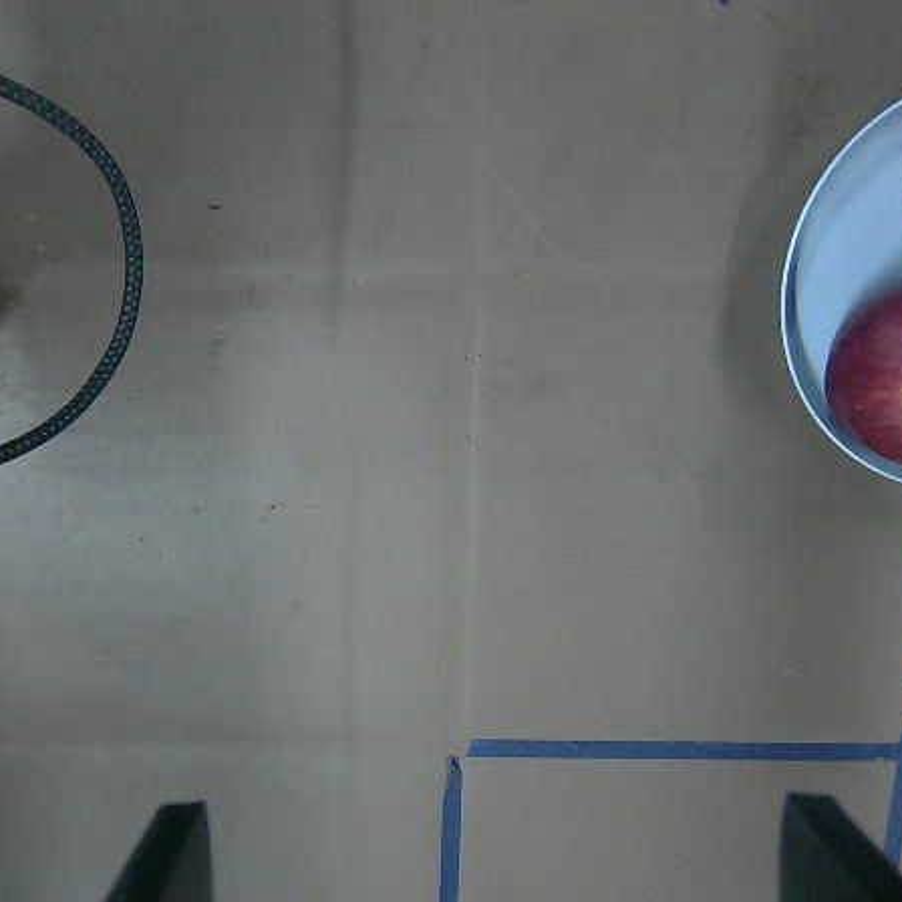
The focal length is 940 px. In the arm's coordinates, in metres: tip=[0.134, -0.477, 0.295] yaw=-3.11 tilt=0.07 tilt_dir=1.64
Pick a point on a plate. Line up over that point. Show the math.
Plate: at (862, 240)
Spot straight below the gripper: (448, 499)
Error right in the picture ≈ 0.188 m
Error up in the picture ≈ 0.117 m
Picture right, in the arm's axes = (cos(yaw), sin(yaw)) = (cos(-3.11), sin(-3.11)) = (-1.000, -0.032)
Picture up, in the arm's axes = (-sin(yaw), cos(yaw)) = (0.032, -1.000)
Move = error right × picture right + error up × picture up = 0.188 × (-1.000, -0.032) + 0.117 × (0.032, -1.000) = (-0.184, -0.123) m
Goal = tip + move = (0.134, -0.477) + (-0.184, -0.123) = (-0.050, -0.600) m
Distance to move = √((-0.184)² + (-0.123)²) = 0.221 m
Lined up before moving (within 0.02 m)? 0.221 ≥ 0.02, so no
